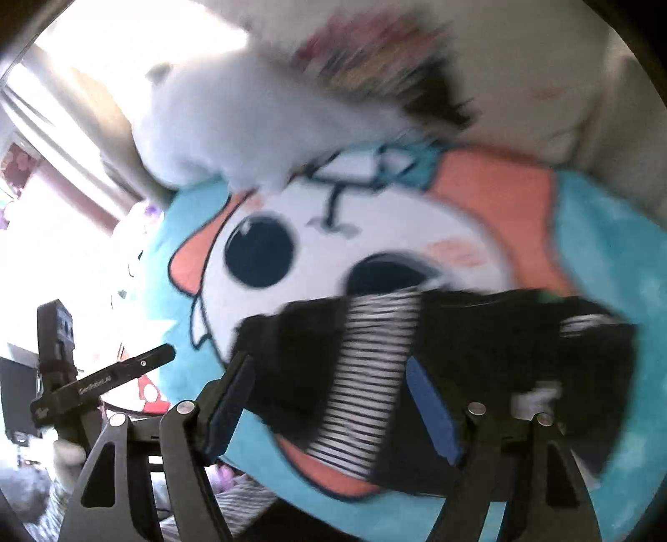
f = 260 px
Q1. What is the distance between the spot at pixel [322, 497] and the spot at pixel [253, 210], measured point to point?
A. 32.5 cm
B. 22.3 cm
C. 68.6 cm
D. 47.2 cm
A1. A

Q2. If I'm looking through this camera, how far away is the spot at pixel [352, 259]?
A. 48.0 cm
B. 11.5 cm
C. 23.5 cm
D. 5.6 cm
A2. C

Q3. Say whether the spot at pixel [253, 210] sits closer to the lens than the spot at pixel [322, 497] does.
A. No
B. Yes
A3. A

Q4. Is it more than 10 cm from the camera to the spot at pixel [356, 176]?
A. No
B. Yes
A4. B

